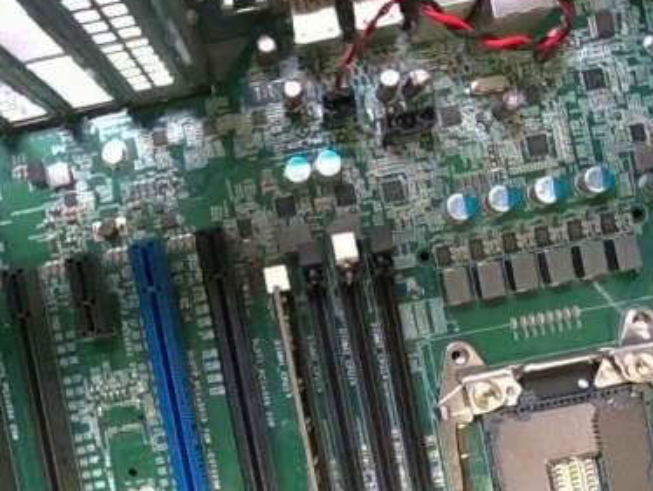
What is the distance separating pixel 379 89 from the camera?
214 mm

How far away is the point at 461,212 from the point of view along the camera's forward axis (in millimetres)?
210

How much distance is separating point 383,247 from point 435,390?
5.1 centimetres

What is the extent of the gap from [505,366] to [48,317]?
5.68 inches

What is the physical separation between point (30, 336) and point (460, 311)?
132mm

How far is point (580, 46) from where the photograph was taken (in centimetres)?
22.3

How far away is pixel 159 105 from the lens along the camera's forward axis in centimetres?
21.8

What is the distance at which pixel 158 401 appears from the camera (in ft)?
0.693

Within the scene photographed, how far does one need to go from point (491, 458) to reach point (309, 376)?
6.2 centimetres

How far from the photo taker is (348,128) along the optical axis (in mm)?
219

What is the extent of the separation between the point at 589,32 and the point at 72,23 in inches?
6.12

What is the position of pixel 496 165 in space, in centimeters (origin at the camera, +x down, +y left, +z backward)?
(-2.4, -5.2, -22.0)

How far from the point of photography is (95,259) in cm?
20.8

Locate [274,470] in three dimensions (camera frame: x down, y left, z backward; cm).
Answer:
(7.1, 1.6, -21.0)

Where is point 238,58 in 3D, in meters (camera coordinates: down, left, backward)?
(-0.059, 0.028, -0.221)

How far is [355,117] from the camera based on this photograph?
0.220m

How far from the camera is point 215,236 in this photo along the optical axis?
20.6 cm

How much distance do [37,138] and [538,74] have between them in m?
0.159
